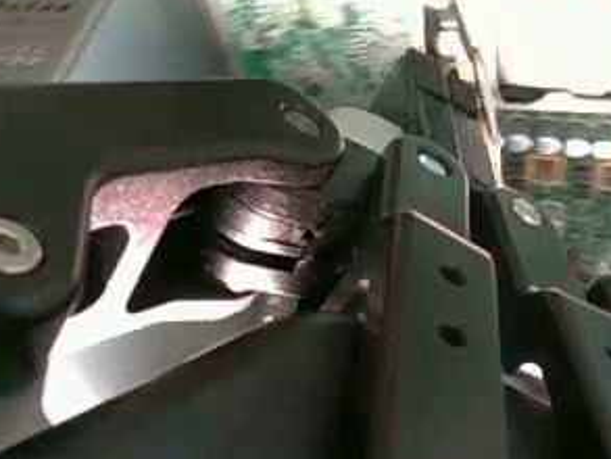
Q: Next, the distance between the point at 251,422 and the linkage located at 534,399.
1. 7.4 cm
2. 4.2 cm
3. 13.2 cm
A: 2
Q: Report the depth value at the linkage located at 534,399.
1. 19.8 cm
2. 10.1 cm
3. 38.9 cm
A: 2
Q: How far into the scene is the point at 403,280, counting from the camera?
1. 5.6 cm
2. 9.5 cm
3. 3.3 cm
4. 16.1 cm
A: 2
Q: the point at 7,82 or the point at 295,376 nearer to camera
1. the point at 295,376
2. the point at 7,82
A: 1
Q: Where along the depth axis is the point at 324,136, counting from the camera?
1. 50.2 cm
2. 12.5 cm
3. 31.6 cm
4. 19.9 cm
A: 2
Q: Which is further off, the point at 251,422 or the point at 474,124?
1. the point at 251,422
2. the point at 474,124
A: 2
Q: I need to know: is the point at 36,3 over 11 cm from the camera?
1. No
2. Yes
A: 2
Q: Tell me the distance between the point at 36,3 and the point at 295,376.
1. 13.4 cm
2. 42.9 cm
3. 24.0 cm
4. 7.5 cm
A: 1
